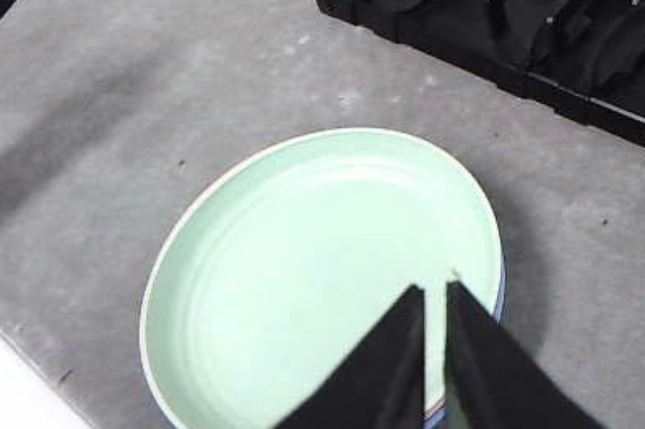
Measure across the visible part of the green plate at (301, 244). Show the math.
Actual span ~ 20.1 cm
Edge pixels: (141, 319), (501, 256)
Apparent span = sqrt((501 - 141)**2 + (319 - 256)**2) = 365 px
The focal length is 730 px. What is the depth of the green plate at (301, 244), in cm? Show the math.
Depth = focal length * actual span / apparent span = 730 * 20.1 / 365 = 40.2 cm
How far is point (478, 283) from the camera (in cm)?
39.6
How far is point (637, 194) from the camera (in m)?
0.434
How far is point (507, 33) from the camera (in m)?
0.496
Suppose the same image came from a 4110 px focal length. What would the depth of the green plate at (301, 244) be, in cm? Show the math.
Depth = focal length * actual span / apparent span = 4110 * 20.1 / 365 = 226.3 cm
